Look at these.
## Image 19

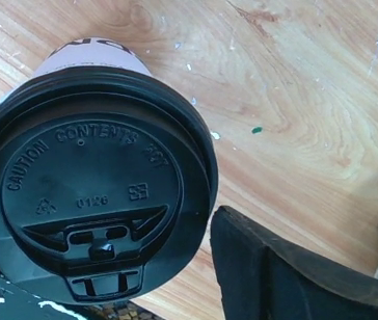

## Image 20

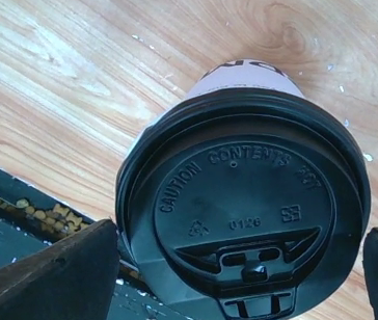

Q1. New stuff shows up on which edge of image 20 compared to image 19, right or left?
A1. left

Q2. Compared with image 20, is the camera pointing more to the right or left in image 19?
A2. right

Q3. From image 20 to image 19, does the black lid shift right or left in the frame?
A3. left

